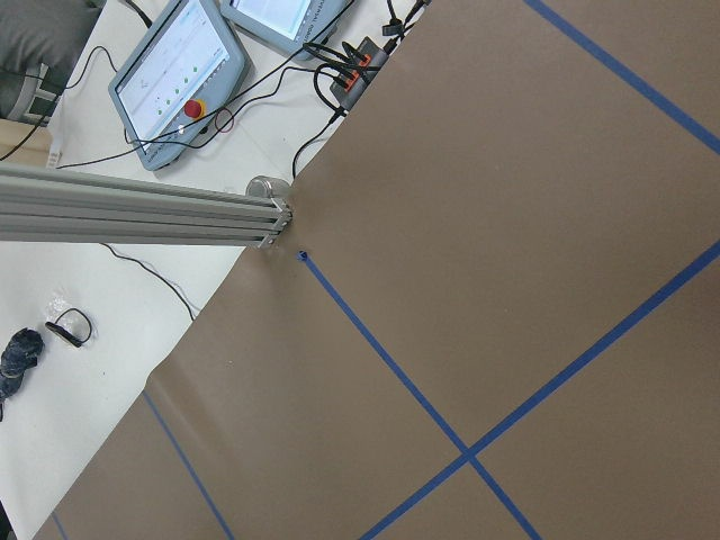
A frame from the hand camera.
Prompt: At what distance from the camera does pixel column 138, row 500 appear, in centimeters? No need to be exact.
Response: 89 cm

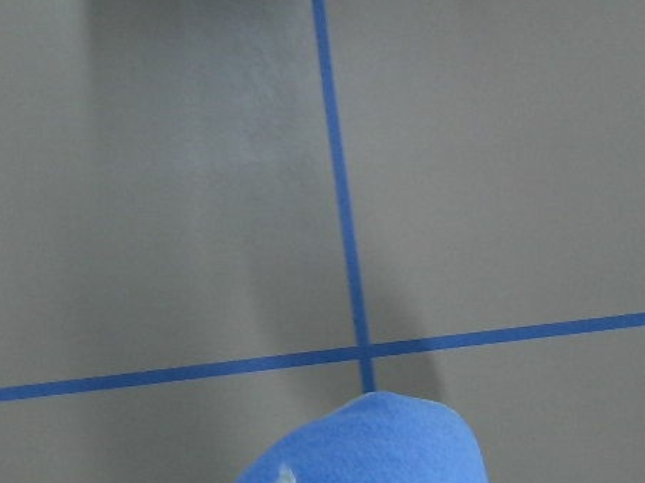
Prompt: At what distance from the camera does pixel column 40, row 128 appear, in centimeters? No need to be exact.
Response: 52 cm

